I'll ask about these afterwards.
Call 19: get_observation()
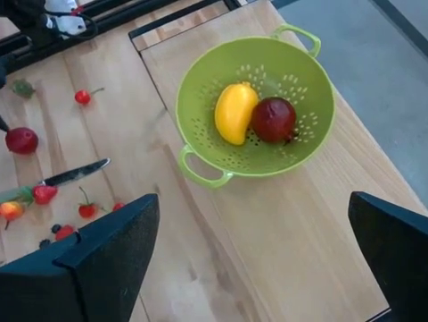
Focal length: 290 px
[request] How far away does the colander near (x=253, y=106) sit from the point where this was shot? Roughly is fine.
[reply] Estimated at 31 centimeters.
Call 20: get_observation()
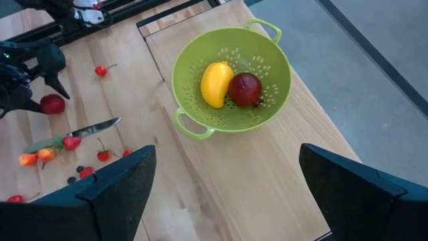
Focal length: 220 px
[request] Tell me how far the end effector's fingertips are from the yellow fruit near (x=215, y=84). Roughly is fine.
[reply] I'd put it at 20 centimeters.
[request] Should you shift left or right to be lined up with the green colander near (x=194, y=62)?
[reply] Left.
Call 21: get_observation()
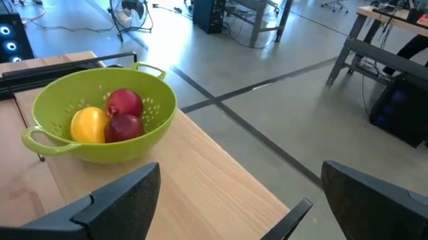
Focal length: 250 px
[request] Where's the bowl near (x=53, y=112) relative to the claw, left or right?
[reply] Should be left.
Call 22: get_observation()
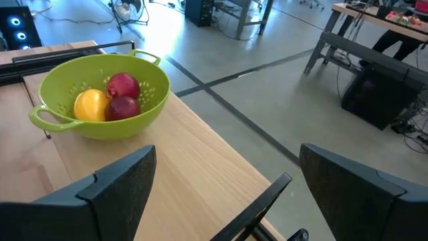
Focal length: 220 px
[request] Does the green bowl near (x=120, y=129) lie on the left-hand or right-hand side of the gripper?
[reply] Going by the photo, left.
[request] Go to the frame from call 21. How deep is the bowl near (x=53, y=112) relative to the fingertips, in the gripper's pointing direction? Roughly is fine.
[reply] Looks like 17 centimeters.
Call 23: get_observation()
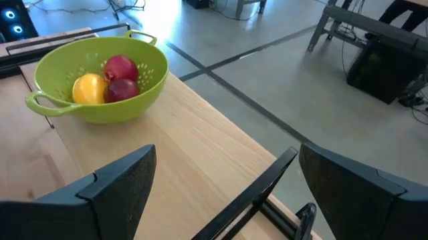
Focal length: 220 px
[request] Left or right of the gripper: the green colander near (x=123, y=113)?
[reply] Left!
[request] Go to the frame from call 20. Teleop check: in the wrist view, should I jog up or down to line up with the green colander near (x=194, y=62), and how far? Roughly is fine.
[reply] Just 2 centimeters up.
